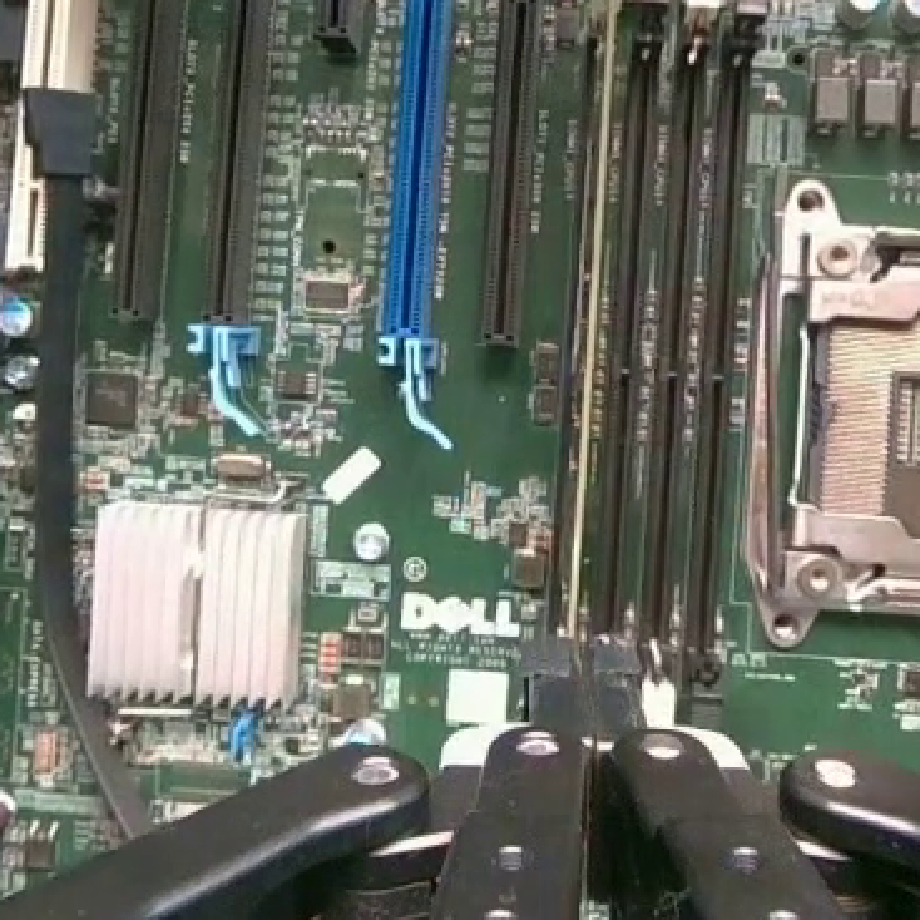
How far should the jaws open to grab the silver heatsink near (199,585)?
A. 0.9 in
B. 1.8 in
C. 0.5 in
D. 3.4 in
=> B.
